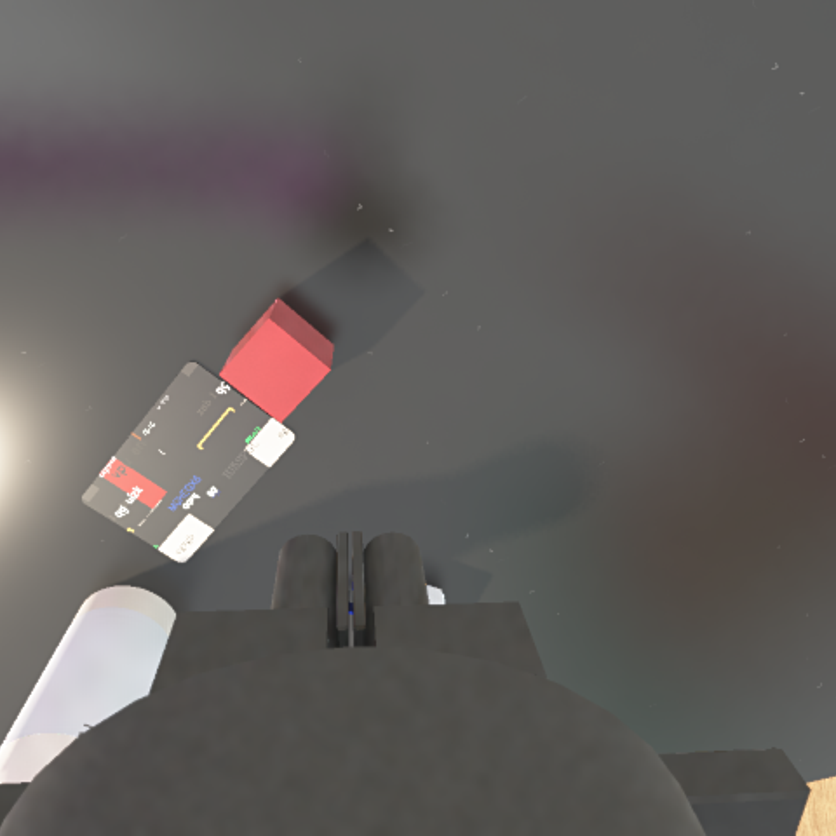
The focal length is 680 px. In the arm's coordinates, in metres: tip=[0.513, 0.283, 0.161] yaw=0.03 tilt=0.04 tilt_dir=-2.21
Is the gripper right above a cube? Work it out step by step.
Cube: pixel (279, 361)
Where the gripper would land: (357, 312)
Gap right in the image ~ -0.028 m
Gap up in the image ~ -0.010 m
Image right, in the arm's axes = (cos(yaw), sin(yaw)) = (cos(0.03), sin(0.03)) = (1.000, 0.030)
Image up, in the arm's axes = (-sin(yaw), cos(yaw)) = (-0.030, 1.000)
Move = gap right * image right + gap up * image up = -0.028 * (1.000, 0.030) + (-0.010) * (-0.030, 1.000) = (-0.028, -0.011) m
Goal = tip + move = (0.513, 0.283) + (-0.028, -0.011) = (0.485, 0.272) m
Distance to move = sqrt((-0.028)**2 + (-0.011)**2) = 0.030 m
Lined up (within 0.02 m)? 0.030 >= 0.02, so no
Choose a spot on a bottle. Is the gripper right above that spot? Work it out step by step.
Bottle: pixel (87, 678)
Where the gripper would land: (357, 312)
Gap right in the image ~ -0.106 m
Gap up in the image ~ -0.133 m
Image right, in the arm's axes = (cos(yaw), sin(yaw)) = (cos(0.03), sin(0.03)) = (1.000, 0.030)
Image up, in the arm's axes = (-sin(yaw), cos(yaw)) = (-0.030, 1.000)
Move = gap right * image right + gap up * image up = -0.106 * (1.000, 0.030) + (-0.133) * (-0.030, 1.000) = (-0.102, -0.136) m
Goal = tip + move = (0.513, 0.283) + (-0.102, -0.136) = (0.411, 0.147) m
Distance to move = sqrt((-0.102)**2 + (-0.136)**2) = 0.170 m
Lined up (within 0.02 m)? 0.170 >= 0.02, so no
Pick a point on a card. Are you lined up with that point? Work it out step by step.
Card: pixel (187, 464)
Where the gripper would land: (357, 312)
Gap right in the image ~ -0.074 m
Gap up in the image ~ -0.068 m
Image right, in the arm's axes = (cos(yaw), sin(yaw)) = (cos(0.03), sin(0.03)) = (1.000, 0.030)
Image up, in the arm's axes = (-sin(yaw), cos(yaw)) = (-0.030, 1.000)
Move = gap right * image right + gap up * image up = -0.074 * (1.000, 0.030) + (-0.068) * (-0.030, 1.000) = (-0.072, -0.070) m
Goal = tip + move = (0.513, 0.283) + (-0.072, -0.070) = (0.441, 0.213) m
Distance to move = sqrt((-0.072)**2 + (-0.070)**2) = 0.100 m
Lined up (within 0.02 m)? 0.100 >= 0.02, so no
